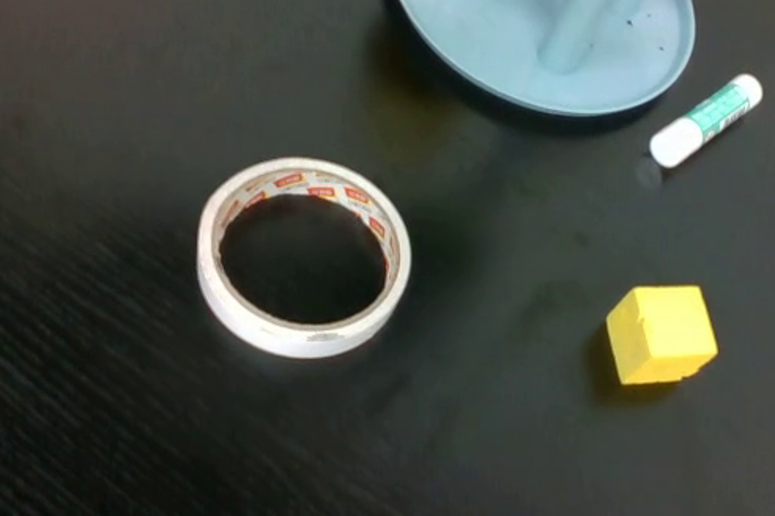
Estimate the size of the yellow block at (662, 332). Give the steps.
Actual span ≈ 5.0 cm
Edges: (611, 346), (709, 321)
Span in the image = sqrt((709 - 611)^2 + (346 - 321)^2) = 101 px
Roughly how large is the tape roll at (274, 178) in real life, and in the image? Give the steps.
Actual span ≈ 9.5 cm
Edges: (197, 258), (410, 258)
Span in the image = 410 - 197 = 213 px
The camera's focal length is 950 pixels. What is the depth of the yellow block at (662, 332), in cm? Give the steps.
Depth = focal length * actual span / span in the image = 950 * 5.0 / 101 = 47.0 cm
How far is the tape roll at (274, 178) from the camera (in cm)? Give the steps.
Depth = focal length * actual span / span in the image = 950 * 9.5 / 213 = 42.4 cm
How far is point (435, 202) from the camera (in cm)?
48.9
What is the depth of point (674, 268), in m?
0.53
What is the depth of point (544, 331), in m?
0.48
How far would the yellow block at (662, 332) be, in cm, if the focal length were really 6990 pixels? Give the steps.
Depth = focal length * actual span / span in the image = 6990 * 5.0 / 101 = 346.0 cm
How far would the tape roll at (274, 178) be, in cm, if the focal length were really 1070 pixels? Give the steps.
Depth = focal length * actual span / span in the image = 1070 * 9.5 / 213 = 47.7 cm
